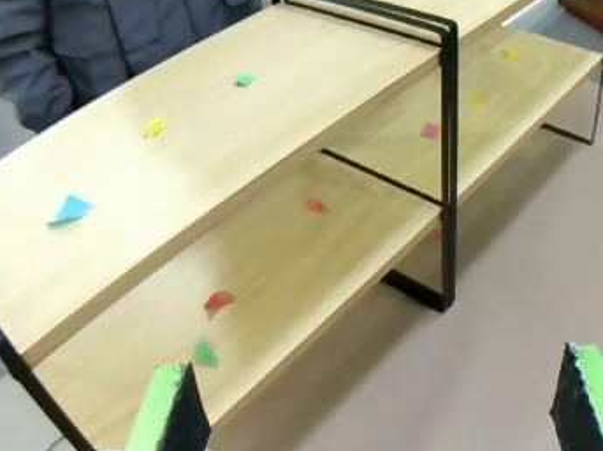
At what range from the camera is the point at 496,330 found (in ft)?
2.276

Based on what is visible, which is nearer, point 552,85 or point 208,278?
point 208,278

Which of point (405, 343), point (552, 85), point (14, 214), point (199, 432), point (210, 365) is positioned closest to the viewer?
point (199, 432)

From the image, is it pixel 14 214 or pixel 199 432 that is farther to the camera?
pixel 14 214

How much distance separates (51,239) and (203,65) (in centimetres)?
21.0

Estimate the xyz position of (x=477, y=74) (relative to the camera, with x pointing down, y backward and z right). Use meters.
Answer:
(-0.201, -0.805, 0.230)

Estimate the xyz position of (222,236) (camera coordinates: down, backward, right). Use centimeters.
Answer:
(1.1, -63.8, -8.0)

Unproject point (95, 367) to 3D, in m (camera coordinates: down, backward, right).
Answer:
(0.124, -0.535, -0.183)

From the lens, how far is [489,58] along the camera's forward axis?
2.723ft

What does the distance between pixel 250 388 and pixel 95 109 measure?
10.11 inches

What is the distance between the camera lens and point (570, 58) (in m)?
0.821

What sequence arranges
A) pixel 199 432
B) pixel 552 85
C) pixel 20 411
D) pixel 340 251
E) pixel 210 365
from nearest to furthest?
pixel 199 432, pixel 210 365, pixel 340 251, pixel 552 85, pixel 20 411

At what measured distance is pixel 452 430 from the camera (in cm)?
61.3

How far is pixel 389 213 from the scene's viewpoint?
0.630 meters

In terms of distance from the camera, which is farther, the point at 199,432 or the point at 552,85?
the point at 552,85

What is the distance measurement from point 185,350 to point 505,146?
1.360ft

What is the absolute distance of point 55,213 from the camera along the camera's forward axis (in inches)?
16.05

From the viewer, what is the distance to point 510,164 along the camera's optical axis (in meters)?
0.906

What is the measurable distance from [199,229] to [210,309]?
0.645ft

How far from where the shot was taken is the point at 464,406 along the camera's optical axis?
2.071ft

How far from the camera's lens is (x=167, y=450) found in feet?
0.385

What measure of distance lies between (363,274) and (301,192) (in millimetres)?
141

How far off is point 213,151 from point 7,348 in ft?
0.614
